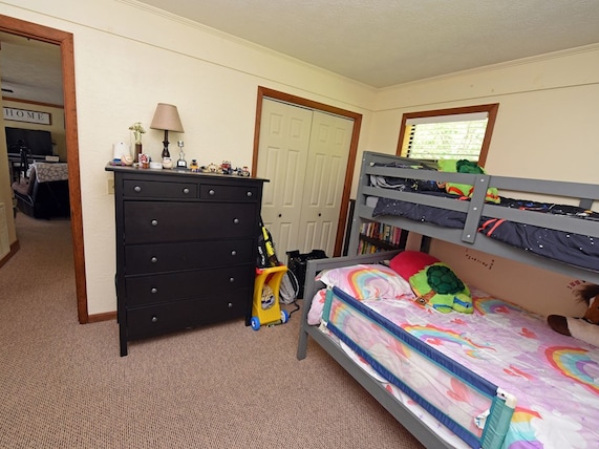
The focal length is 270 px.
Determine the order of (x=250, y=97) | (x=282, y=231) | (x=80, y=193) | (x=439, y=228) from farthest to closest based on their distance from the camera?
(x=282, y=231) → (x=250, y=97) → (x=80, y=193) → (x=439, y=228)

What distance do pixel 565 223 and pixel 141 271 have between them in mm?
2295

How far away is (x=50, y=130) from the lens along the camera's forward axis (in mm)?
6979

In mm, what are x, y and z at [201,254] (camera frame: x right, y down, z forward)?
(-723, 221, 2012)

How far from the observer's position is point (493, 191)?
70.1 inches

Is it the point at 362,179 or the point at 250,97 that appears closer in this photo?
the point at 362,179

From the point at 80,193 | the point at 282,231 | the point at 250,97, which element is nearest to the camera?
the point at 80,193

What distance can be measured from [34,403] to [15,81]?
5746 mm

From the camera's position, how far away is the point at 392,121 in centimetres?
313

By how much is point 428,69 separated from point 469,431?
2696 mm

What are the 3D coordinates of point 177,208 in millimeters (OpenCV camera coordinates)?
(-831, -111, 1853)

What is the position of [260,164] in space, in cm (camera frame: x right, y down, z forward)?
(-40, -61, 277)

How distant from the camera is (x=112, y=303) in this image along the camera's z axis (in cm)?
226

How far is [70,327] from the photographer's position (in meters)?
2.09

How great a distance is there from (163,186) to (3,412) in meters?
1.42

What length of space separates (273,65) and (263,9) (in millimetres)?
707

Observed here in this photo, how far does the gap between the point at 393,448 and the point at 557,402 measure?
2.60ft

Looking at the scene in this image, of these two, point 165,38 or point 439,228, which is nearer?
point 439,228

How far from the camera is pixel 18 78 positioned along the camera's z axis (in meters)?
4.33

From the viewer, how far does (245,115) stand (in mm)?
2501

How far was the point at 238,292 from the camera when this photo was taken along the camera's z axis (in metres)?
2.25

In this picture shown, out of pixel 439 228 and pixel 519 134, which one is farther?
pixel 519 134

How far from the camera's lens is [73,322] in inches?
84.6
